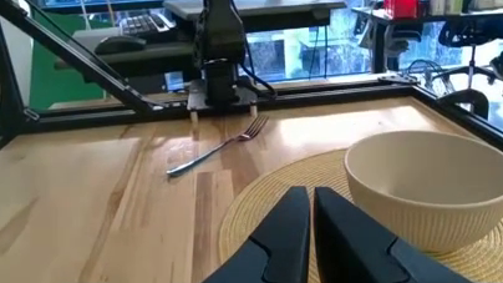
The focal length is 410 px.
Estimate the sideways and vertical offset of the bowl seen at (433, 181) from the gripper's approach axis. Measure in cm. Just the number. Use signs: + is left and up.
(-15.3, -13.9)
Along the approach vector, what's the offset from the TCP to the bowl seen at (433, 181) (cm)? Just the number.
28.0
